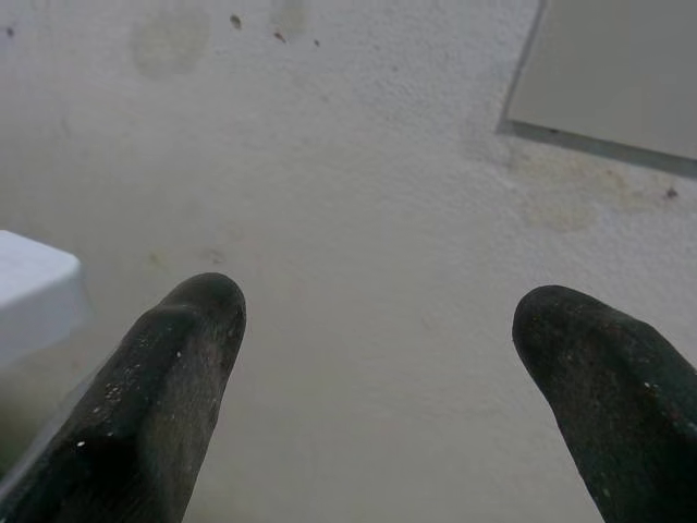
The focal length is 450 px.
What's the distance to pixel (548, 33) from the camera position?
A: 3.0 in B: 6.1 in C: 8.7 in D: 4.3 in
C

What's the distance to pixel (354, 267) from the camera position?
A: 22.0 in B: 12.7 in C: 66.3 in D: 38.2 in
B

What's the distance to pixel (136, 360) from the camera position?
A: 5.6 in B: 2.5 in
B

What's the distance to pixel (314, 56) from the camera position?
A: 49.1 in B: 11.0 in C: 23.2 in D: 104.0 in
B

